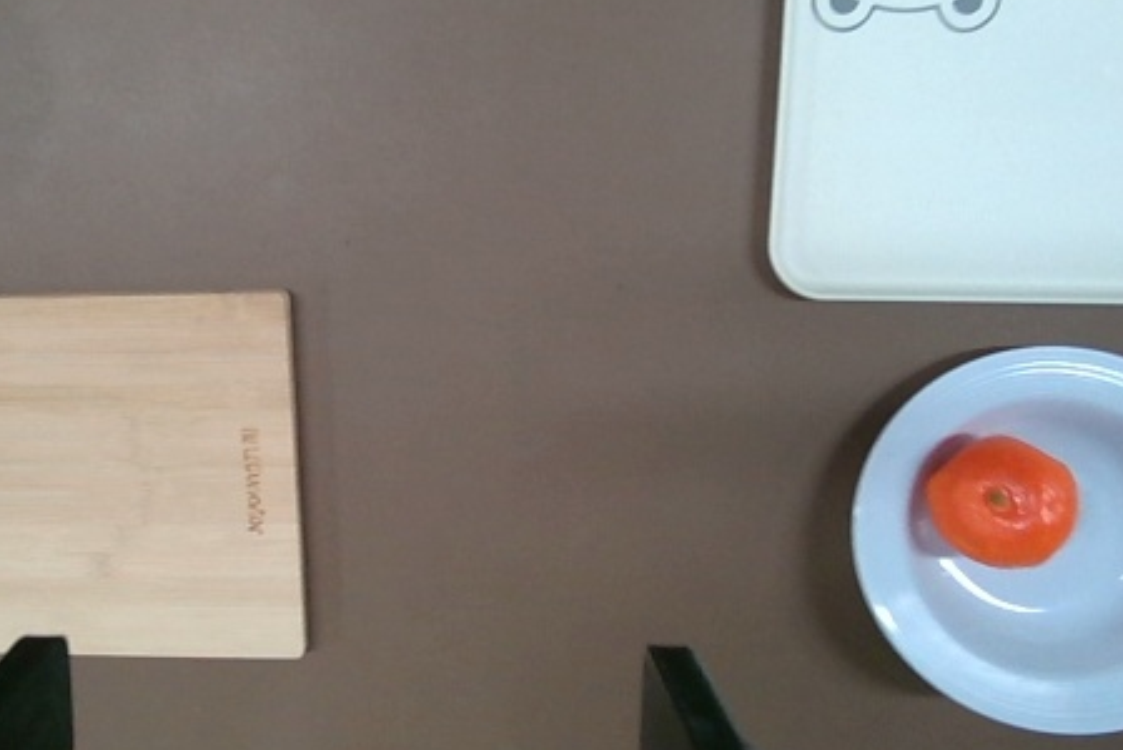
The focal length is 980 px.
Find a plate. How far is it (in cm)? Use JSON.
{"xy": [1086, 658], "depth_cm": 59.8}
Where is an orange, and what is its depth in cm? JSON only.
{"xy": [1006, 500], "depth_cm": 55.6}
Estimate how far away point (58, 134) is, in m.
0.59
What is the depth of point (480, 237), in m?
0.59
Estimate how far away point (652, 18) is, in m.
0.56
